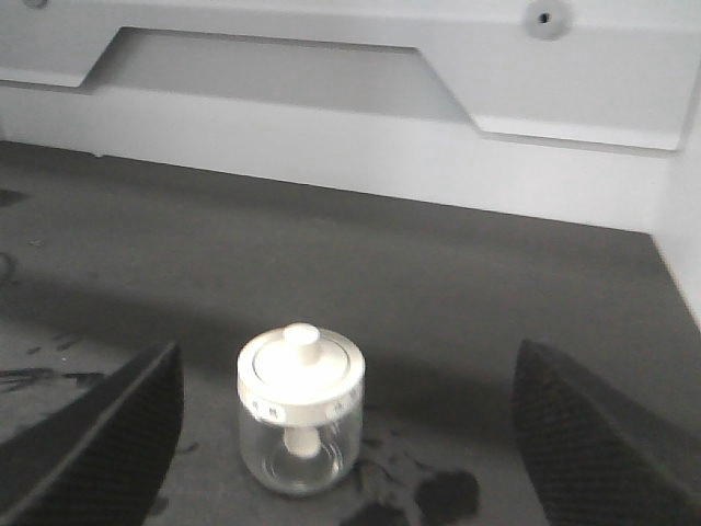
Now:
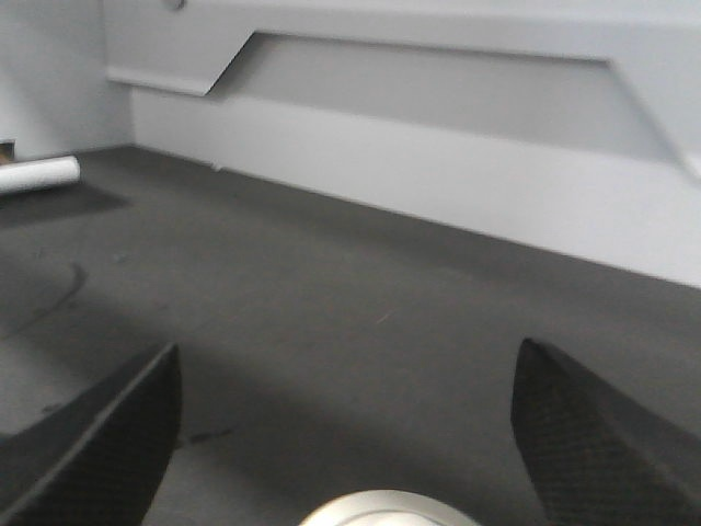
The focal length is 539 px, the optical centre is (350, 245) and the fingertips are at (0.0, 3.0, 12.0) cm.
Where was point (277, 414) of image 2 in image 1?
[208, 329]
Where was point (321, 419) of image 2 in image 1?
[240, 327]
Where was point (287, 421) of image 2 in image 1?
[216, 332]
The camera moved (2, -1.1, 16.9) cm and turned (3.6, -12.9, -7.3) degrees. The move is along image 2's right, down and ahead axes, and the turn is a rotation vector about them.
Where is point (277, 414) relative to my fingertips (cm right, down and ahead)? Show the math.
Match in image 1: (208, 329)
Lens distortion: small
Without the rotation = (208, 329) rotated by (-3.6, 12.9, 7.3) degrees = (320, 350)
Shift in y = 350 − 414 = -64 px
Pixels from centre = 350 − 245 = 105 px
Depth = (focal length × move down − pixels from centre × move ahead) / shift = (539 × (-1.1) − 105 × 16.9) / (-64) = (-592.9 − 1774.5) / (-64) = -2367.4 / (-64) = 37.0 cm
Right of the camera = (x − centre x) × depth / focal length = (277 − 350) × 37.0 / 539 = -5.0 cm
Down from the camera = (y − centre y) × depth / focal length = (414 − 245) × 37.0 / 539 = 11.6 cm
From the fingertips = (right, down, depth) − fingertips = (-5.0, 11.6, 37.0) − (0.0, 3.0, 12.0) = (-5.0, 8.6, 25.0) cm
Is that point where the fingertips would close? no
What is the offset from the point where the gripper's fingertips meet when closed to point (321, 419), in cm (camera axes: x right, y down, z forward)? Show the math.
Match in image 1: (240, 327)
Lens distortion: small
Without the rotation = (240, 327) rotated by (-3.6, 12.9, 7.3) degrees = (351, 353)
Shift in y = 353 − 419 = -66 px
Pixels from centre = 353 − 245 = 108 px
Depth = (focal length × move down − pixels from centre × move ahead) / shift = (539 × (-1.1) − 108 × 16.9) / (-66) = (-592.9 − 1825.2) / (-66) = -2418.1 / (-66) = 36.6 cm
Right of the camera = (x − centre x) × depth / focal length = (321 − 350) × 36.6 / 539 = -2.0 cm
Down from the camera = (y − centre y) × depth / focal length = (419 − 245) × 36.6 / 539 = 11.8 cm
From the fingertips = (right, down, depth) − fingertips = (-2.0, 11.8, 36.6) − (0.0, 3.0, 12.0) = (-2.0, 8.8, 24.6) cm
Is that point where the fingertips would close? no
